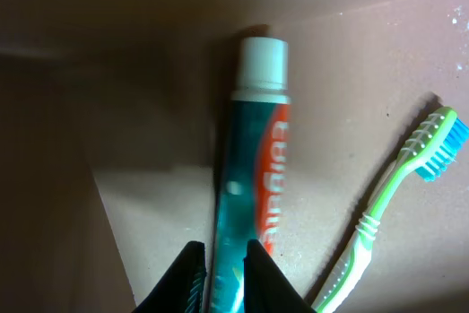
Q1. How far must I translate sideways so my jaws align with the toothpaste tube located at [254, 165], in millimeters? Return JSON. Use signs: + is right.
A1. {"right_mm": 14}

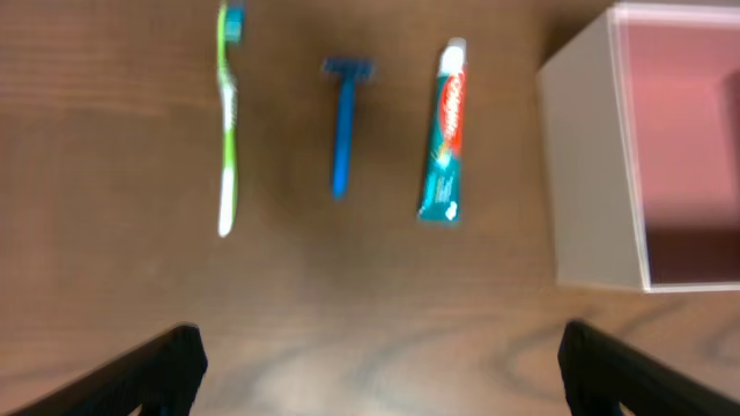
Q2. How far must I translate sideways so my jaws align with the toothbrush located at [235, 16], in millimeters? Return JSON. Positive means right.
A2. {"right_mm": -114}

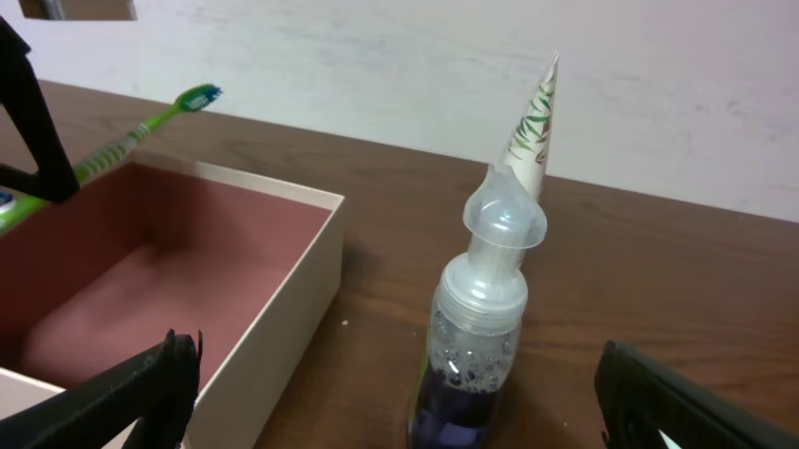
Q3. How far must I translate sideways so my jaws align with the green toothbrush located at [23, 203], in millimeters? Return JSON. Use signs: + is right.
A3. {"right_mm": -206}

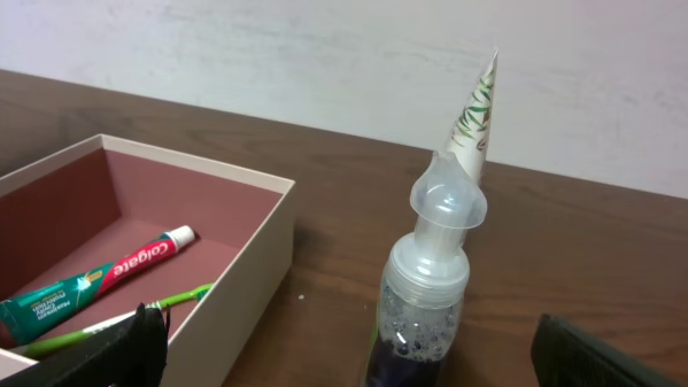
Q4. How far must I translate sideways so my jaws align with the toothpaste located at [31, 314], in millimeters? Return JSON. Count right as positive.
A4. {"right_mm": -227}

